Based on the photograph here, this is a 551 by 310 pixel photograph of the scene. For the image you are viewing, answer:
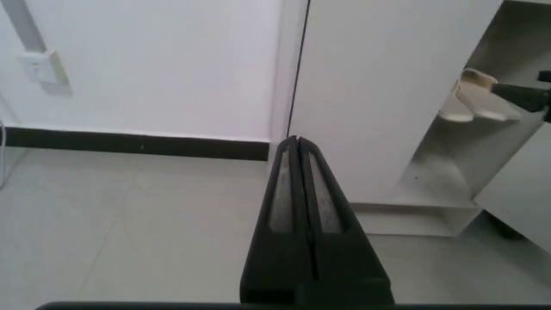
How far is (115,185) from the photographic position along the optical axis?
0.832m

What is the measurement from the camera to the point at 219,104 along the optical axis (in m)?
0.828

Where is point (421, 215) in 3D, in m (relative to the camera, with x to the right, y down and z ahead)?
(0.472, 0.178, 0.874)

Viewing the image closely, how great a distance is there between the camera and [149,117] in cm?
84.6

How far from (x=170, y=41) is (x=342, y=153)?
0.515 meters

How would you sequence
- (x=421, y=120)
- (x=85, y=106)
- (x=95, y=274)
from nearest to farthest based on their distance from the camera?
(x=421, y=120), (x=95, y=274), (x=85, y=106)

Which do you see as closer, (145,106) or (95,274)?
(95,274)

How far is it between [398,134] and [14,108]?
1042 millimetres

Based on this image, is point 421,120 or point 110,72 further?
point 110,72

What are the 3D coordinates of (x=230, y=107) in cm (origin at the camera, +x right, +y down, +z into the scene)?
(-12.6, -15.6, 83.6)

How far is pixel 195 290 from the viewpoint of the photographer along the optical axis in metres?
0.653

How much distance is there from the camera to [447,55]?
1.485ft

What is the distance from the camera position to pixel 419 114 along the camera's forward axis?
0.527 m

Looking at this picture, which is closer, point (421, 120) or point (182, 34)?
point (421, 120)

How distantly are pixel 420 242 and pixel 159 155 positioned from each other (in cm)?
86.3

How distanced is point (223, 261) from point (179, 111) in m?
0.450

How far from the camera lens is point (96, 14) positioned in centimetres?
66.3

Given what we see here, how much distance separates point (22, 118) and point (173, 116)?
44.6 centimetres

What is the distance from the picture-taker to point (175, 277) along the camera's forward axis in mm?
668

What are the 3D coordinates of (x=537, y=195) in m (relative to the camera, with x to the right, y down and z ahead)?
(0.588, 0.079, 0.605)

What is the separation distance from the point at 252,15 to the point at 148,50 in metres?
0.285

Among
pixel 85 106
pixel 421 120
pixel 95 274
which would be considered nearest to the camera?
pixel 421 120

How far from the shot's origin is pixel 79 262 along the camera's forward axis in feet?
2.194
